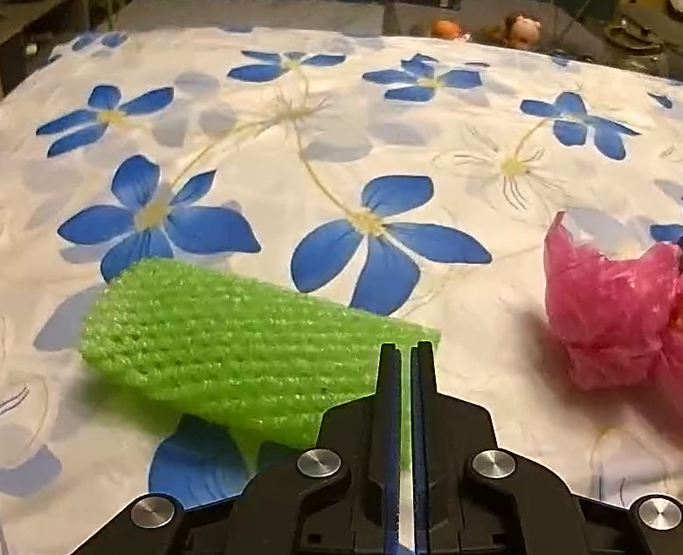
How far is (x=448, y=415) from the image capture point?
9.6cm

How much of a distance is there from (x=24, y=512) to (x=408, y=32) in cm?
120.7

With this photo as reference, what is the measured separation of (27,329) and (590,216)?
11.70 inches

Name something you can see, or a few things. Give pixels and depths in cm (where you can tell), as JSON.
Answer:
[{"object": "pink plastic wad", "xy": [624, 312], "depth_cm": 16.9}, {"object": "green foam net", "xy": [239, 356]}, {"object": "flowered sheet", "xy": [327, 128], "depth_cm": 33.5}]

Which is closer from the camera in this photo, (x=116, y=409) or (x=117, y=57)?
(x=116, y=409)

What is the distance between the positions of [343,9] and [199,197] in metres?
2.832

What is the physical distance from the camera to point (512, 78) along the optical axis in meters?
0.430

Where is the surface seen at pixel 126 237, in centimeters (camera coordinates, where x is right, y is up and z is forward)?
(-10.6, 1.8, 24.6)

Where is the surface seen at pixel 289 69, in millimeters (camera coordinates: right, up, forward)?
(-45, 166, 406)

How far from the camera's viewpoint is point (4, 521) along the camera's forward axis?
139mm

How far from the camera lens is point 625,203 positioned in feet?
0.973

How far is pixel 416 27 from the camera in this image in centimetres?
113.0

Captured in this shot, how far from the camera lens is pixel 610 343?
17.4 centimetres

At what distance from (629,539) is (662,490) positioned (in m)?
0.128

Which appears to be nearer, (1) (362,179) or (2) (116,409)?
(2) (116,409)

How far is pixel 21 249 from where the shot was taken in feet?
0.766

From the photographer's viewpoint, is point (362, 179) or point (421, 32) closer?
point (362, 179)

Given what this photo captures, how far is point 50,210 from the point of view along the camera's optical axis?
0.843 feet
